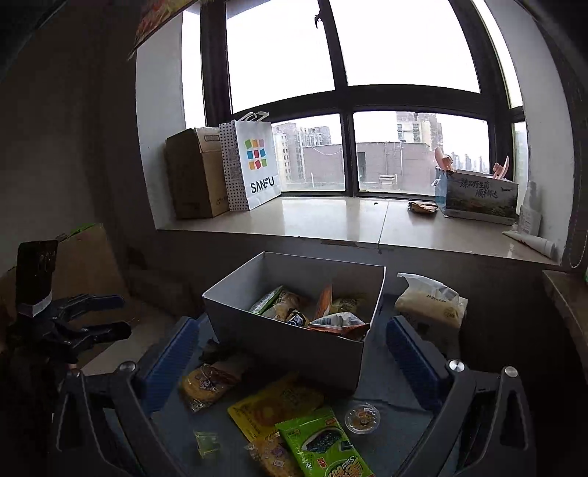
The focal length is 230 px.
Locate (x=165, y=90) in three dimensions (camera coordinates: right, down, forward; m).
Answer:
(-0.603, -0.792, 0.753)

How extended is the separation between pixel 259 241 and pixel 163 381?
1.908 feet

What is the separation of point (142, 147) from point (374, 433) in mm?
1168

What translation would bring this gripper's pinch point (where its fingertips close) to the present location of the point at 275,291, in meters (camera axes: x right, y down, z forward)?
(-0.032, 0.048, 0.369)

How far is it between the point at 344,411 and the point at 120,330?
1.013ft

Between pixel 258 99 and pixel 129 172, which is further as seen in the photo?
pixel 258 99

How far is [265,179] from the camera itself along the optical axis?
1.04 meters

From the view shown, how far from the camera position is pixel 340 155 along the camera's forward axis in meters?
0.99

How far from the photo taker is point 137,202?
2.934 ft

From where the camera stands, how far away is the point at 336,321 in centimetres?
28.2

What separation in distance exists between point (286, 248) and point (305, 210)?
278 millimetres

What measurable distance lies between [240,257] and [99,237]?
0.65 metres

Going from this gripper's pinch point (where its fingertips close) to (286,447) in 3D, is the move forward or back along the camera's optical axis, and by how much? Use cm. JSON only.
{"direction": "forward", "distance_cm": 8.0}

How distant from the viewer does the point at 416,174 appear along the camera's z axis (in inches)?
34.02

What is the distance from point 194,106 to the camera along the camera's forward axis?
0.99 meters

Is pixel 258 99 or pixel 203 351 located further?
pixel 258 99

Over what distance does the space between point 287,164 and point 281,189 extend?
142 mm

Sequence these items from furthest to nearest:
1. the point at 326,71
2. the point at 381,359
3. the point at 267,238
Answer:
the point at 326,71 → the point at 267,238 → the point at 381,359

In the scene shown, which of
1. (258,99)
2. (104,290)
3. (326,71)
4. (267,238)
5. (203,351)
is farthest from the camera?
(258,99)

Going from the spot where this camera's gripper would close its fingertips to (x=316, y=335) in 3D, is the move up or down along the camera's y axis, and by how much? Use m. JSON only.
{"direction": "down", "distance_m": 0.070}

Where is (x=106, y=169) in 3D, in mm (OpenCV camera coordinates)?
(-1125, -517, 972)

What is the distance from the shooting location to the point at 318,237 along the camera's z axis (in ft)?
1.86

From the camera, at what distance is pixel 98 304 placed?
209mm

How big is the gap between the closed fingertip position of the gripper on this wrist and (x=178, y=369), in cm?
7.1

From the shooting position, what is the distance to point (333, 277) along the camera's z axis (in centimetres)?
47.3

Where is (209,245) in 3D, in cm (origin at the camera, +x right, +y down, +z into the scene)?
(-28.1, -3.0, 75.5)
